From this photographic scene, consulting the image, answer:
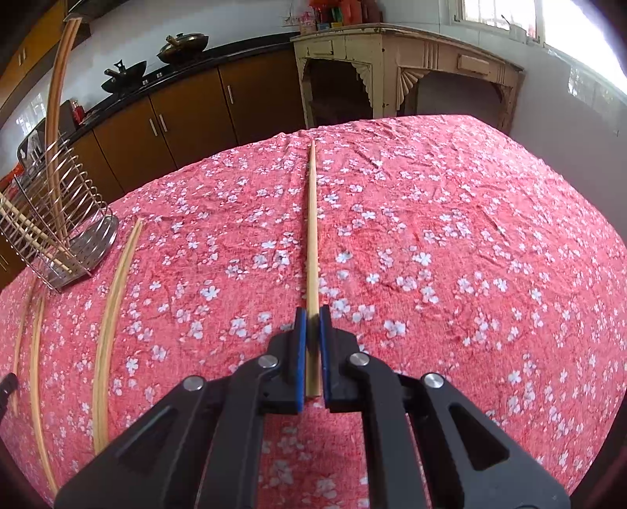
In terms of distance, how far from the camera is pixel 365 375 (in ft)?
0.231

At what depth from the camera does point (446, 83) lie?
2.962ft

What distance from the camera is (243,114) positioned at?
40.85 inches

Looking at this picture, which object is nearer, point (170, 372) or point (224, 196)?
point (170, 372)

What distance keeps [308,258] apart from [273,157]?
150 millimetres

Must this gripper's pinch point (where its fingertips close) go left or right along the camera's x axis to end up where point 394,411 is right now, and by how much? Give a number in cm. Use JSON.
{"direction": "right", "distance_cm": 2.1}

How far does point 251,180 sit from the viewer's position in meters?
0.216

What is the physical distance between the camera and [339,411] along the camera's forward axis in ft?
0.221

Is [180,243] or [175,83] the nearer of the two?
[180,243]

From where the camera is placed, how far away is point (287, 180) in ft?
0.689

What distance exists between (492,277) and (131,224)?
32.0 centimetres

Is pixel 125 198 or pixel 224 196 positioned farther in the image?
pixel 125 198

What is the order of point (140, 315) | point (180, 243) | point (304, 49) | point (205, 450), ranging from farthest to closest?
point (304, 49) → point (180, 243) → point (140, 315) → point (205, 450)

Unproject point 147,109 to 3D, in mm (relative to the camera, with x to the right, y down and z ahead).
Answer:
(-788, -696, 782)

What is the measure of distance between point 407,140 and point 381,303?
0.226 m

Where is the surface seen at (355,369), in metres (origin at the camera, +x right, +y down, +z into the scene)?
(0.014, 0.038, 0.073)

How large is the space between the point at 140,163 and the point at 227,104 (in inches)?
21.63

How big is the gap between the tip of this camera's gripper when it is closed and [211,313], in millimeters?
61

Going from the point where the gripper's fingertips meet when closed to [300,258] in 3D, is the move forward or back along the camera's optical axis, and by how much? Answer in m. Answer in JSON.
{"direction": "forward", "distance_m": 0.022}

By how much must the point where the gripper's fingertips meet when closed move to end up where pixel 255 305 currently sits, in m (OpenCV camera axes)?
(-0.033, -0.008, 0.003)

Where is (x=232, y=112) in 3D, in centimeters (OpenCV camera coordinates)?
(-40.1, -71.4, 100.6)

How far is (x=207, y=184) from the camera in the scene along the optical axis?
22.2 centimetres

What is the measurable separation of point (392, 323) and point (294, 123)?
131.6cm

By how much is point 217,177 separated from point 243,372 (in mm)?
213

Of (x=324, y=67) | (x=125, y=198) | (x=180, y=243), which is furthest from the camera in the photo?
(x=324, y=67)

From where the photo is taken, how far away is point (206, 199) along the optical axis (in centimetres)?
20.5

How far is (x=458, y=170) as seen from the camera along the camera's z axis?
212 mm
